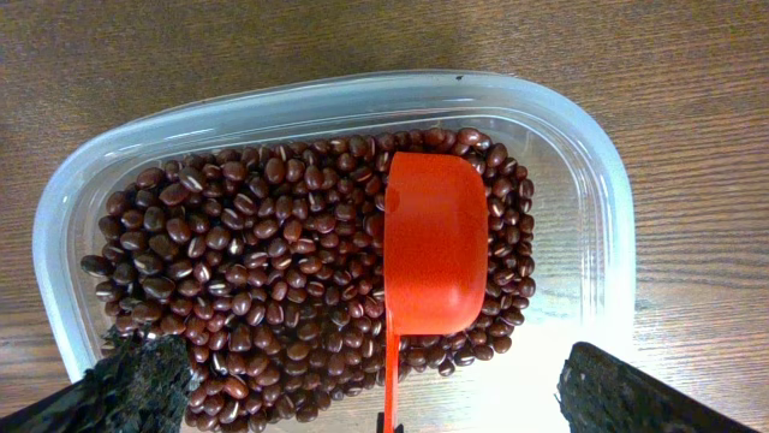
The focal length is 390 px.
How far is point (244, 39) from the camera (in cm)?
16.1
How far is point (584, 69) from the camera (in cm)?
16.1
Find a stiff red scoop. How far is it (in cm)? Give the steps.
Position in the image: (435, 245)
Edge pixels: (385, 292), (484, 292)
Span in pixels = 484 − 385 = 99 px
Real span ≈ 2.8 cm
Depth = focal length × real span / span in pixels = 390 × 2.8 / 99 = 11.0 cm
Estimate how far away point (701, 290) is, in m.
0.18
